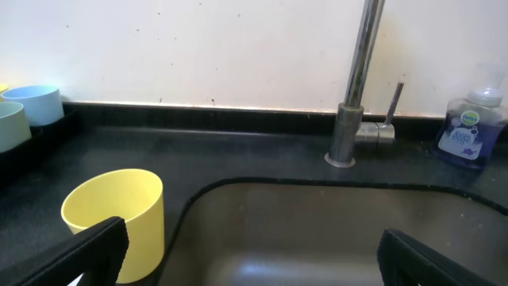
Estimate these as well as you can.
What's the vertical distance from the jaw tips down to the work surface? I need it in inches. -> 6.1
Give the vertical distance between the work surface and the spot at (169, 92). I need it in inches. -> 2.7
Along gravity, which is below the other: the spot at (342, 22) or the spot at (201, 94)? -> spot at (201, 94)
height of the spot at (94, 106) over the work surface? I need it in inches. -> 1.7
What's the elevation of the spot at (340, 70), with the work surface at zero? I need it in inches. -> 4.7
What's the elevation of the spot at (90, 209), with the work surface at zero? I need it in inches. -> 2.4
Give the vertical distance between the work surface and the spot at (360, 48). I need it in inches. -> 6.8
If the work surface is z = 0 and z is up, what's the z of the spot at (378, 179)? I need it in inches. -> 0.0
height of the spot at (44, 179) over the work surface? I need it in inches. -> 0.0
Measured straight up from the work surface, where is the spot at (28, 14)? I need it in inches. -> 7.5
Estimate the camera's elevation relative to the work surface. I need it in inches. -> 9.2
